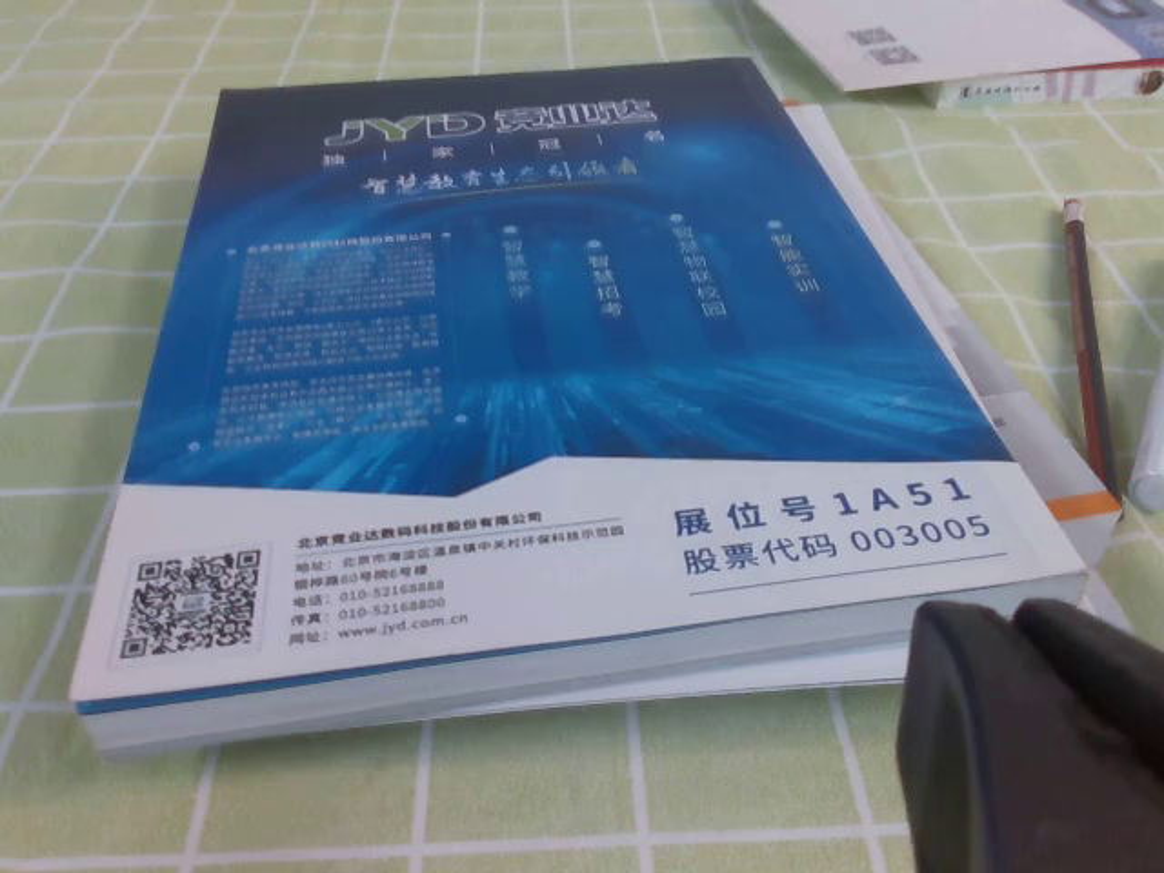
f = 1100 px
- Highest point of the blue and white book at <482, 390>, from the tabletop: 1.8 inches
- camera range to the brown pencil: 12.5 inches
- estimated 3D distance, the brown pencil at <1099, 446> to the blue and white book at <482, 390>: 7.0 inches
